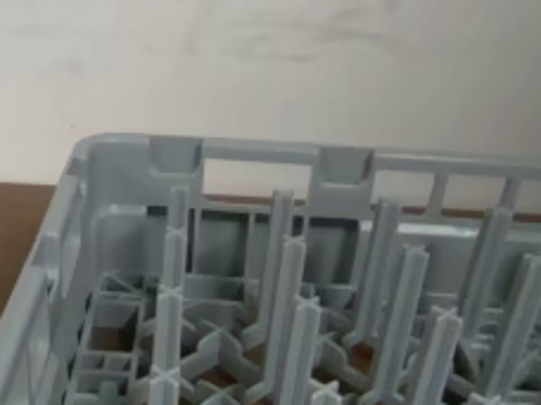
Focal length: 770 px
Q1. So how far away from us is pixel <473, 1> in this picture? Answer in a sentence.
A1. Relative to the camera, pixel <473, 1> sits at a depth of 59.2 cm.

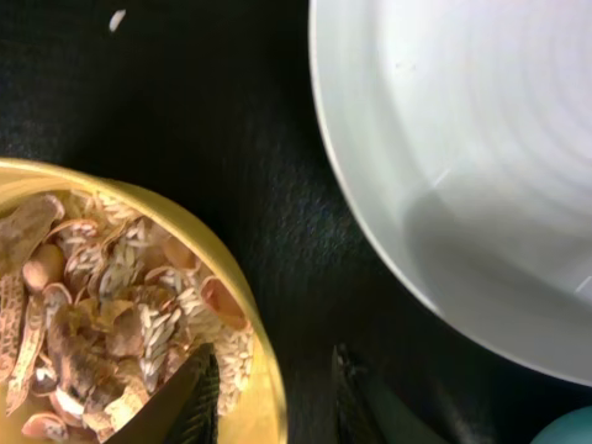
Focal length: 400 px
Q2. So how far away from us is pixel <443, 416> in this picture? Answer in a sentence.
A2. Relative to the camera, pixel <443, 416> sits at a depth of 14.0 cm.

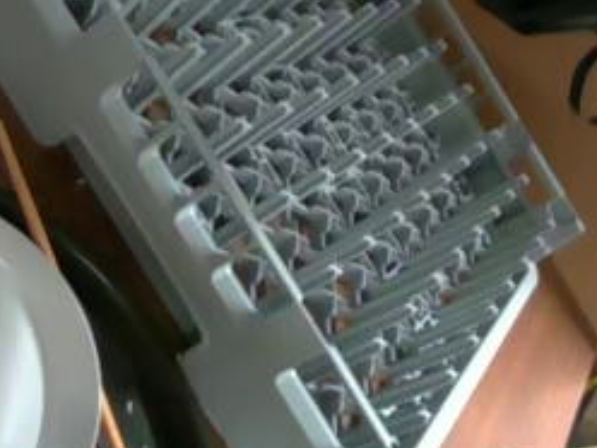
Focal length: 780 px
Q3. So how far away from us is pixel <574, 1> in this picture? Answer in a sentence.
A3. Relative to the camera, pixel <574, 1> sits at a depth of 34.2 cm.

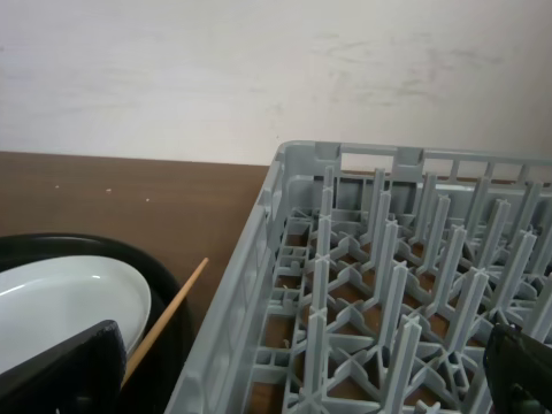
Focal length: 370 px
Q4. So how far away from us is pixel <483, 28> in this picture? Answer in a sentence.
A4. Relative to the camera, pixel <483, 28> sits at a depth of 49.1 cm.

